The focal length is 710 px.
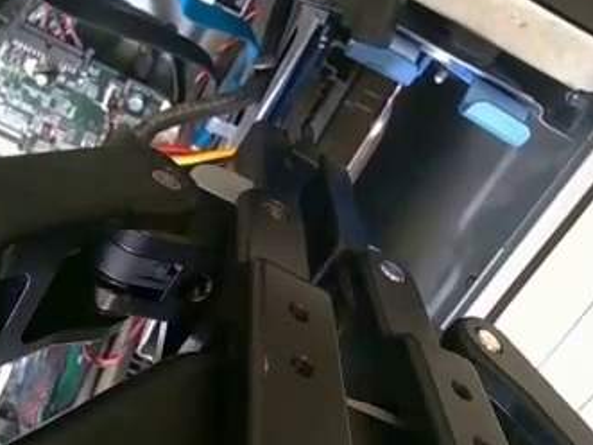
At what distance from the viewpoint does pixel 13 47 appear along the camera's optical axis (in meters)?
0.295

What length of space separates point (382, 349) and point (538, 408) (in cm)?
2.5

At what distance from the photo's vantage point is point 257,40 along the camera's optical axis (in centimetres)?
19.9

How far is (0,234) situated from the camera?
8.1 cm

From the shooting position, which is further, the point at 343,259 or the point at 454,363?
the point at 343,259

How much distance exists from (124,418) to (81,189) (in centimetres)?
3.5

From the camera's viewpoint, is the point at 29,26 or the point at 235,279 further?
the point at 29,26

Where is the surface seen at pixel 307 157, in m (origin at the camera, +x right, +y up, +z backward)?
(0.002, 0.014, -0.147)

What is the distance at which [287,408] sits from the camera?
0.248 ft

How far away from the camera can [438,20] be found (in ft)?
0.519

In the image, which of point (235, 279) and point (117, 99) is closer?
point (235, 279)

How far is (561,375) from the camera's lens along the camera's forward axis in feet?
1.350

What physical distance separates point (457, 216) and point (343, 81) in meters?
0.070

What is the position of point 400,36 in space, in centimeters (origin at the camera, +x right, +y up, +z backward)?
(2.3, 4.2, -16.1)

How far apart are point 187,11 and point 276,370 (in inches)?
4.65

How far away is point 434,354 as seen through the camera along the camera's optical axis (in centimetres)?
9.8

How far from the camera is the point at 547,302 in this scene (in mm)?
389

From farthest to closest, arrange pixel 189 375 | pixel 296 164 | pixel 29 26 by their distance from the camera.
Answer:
pixel 29 26 > pixel 296 164 > pixel 189 375

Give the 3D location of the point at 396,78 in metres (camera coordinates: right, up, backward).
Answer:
(0.022, 0.033, -0.160)

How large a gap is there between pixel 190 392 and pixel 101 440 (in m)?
0.014

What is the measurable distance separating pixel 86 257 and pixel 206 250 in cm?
1.8

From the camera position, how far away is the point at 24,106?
1.009ft

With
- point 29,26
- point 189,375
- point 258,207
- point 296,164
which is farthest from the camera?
point 29,26
